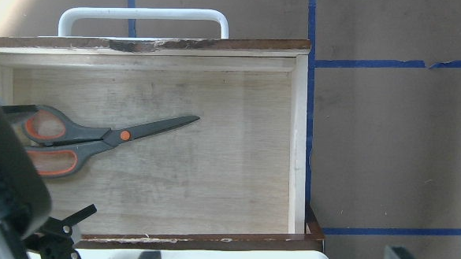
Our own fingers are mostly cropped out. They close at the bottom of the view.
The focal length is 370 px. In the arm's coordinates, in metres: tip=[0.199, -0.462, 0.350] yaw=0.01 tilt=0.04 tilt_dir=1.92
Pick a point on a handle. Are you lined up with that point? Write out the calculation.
Handle: pixel (72, 15)
Going straight down, the gripper lands at: (260, 163)
Error right in the image ≈ -0.175 m
Error up in the image ≈ 0.153 m
Image right, in the arm's axes = (cos(yaw), sin(yaw)) = (cos(0.01), sin(0.01)) = (1.000, 0.010)
Image up, in the arm's axes = (-sin(yaw), cos(yaw)) = (-0.010, 1.000)
Move = error right × image right + error up × image up = -0.175 × (1.000, 0.010) + 0.153 × (-0.010, 1.000) = (-0.177, 0.151) m
Target = tip + move = (0.199, -0.462) + (-0.177, 0.151) = (0.022, -0.311) m
Length of the move = √((-0.177)² + 0.151²) = 0.233 m
Lined up (within 0.02 m)? 0.233 ≥ 0.02, so no
